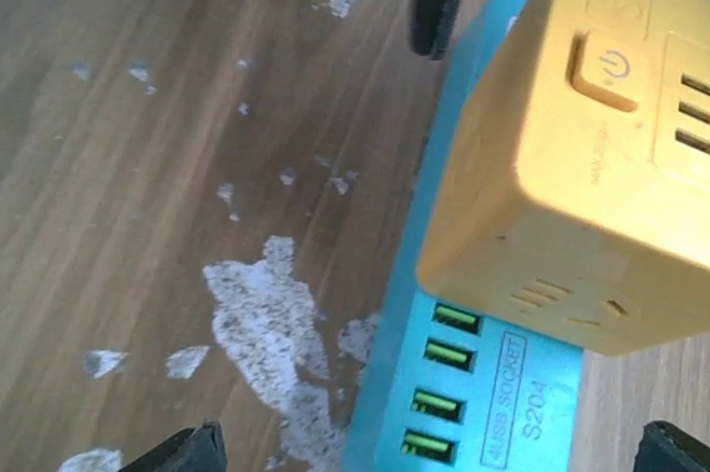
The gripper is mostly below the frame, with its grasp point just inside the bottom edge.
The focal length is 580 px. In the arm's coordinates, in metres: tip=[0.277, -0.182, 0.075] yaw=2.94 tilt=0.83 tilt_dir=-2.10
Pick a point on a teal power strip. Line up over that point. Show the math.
Teal power strip: pixel (459, 437)
Spot straight below the gripper: (374, 460)
Gap right in the image ≈ 0.020 m
Gap up in the image ≈ 0.005 m
Image right, in the arm's axes = (cos(yaw), sin(yaw)) = (cos(2.94), sin(2.94)) = (-0.980, 0.200)
Image up, in the arm's axes = (-sin(yaw), cos(yaw)) = (-0.200, -0.980)
Move = gap right × image right + gap up × image up = 0.020 × (-0.980, 0.200) + 0.005 × (-0.200, -0.980) = (-0.021, -0.001) m
Target = tip + move = (0.277, -0.182) + (-0.021, -0.001) = (0.256, -0.183) m
Distance to move = √((-0.021)² + (-0.001)²) = 0.021 m
Already lined up (within 0.02 m)? 0.021 ≥ 0.02, so no
